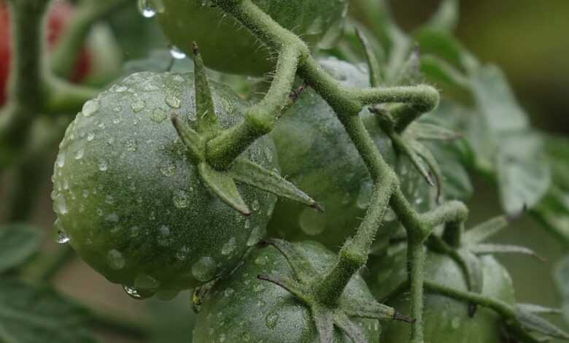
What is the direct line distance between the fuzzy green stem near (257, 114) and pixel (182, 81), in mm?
33mm
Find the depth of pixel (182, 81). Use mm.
342mm
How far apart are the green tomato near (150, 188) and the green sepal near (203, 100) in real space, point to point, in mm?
26mm
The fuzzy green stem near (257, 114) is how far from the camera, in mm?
319mm
